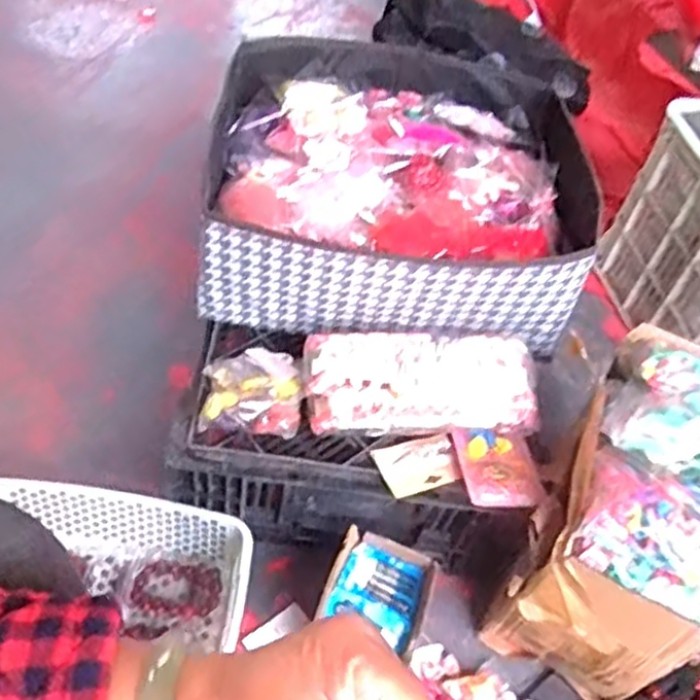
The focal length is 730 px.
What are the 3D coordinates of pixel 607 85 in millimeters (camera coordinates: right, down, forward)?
(572, -585, 1618)

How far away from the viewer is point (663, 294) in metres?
1.09

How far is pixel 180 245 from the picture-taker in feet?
3.69

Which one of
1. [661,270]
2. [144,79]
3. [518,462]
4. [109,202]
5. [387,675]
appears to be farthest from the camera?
[144,79]

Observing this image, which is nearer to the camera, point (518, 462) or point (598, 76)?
point (518, 462)

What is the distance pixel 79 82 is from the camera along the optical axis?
55.55 inches

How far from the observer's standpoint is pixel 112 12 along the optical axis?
1.55 m

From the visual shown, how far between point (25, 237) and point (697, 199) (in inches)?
39.08

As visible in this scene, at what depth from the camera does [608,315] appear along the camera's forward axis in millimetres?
1187

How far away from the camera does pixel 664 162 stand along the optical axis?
3.485 ft

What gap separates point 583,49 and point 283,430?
1.33 meters

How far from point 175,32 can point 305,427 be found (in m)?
1.13

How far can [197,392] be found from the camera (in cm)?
75.2

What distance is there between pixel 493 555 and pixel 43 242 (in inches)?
31.79

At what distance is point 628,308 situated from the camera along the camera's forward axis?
45.60 inches

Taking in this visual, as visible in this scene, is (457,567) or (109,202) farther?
(109,202)

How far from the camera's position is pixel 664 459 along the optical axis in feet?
2.09

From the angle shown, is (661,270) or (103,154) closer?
(661,270)

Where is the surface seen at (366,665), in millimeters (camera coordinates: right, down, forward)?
(6, 110, 255)

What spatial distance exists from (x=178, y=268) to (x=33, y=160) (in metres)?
0.40

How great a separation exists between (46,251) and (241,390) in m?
0.56

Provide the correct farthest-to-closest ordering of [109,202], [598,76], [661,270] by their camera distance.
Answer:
[598,76] → [109,202] → [661,270]

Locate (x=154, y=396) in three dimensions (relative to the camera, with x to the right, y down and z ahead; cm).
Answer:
(-26.8, 6.4, 100.2)
